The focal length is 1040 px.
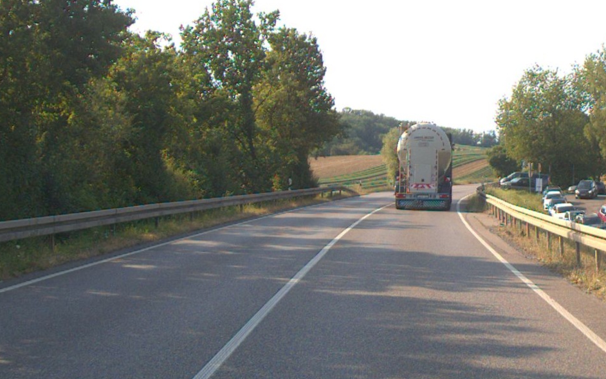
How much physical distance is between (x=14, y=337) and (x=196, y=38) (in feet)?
154

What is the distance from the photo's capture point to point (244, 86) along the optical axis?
5663 centimetres

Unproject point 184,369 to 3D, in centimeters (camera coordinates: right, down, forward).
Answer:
(-97, 141, 871)

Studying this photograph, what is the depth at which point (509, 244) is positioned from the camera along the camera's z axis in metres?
25.9

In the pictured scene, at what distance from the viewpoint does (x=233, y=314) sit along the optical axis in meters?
12.2

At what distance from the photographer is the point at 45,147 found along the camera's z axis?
94.1 feet

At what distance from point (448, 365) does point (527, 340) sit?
181 centimetres

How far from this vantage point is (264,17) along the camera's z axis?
6039cm

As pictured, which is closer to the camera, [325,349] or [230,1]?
[325,349]

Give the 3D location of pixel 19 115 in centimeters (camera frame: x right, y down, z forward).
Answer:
(-677, -170, 2581)

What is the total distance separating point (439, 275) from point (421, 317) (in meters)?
5.53

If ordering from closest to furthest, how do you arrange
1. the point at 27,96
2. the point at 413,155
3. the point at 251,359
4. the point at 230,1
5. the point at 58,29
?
the point at 251,359 → the point at 58,29 → the point at 27,96 → the point at 413,155 → the point at 230,1

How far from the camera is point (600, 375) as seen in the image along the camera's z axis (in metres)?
8.36

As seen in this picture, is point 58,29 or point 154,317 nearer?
point 154,317

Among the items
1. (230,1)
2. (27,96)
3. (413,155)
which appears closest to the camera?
(27,96)

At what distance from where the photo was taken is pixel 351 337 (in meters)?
10.7

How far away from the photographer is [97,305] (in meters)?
13.1

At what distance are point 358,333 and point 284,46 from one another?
5939 centimetres

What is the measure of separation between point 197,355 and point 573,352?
3.43m

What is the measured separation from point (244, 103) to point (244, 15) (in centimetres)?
458

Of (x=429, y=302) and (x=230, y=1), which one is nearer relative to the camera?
(x=429, y=302)

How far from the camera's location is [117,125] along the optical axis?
33.0 metres

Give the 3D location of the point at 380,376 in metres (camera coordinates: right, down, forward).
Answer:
(0.62, 1.42, 8.32)
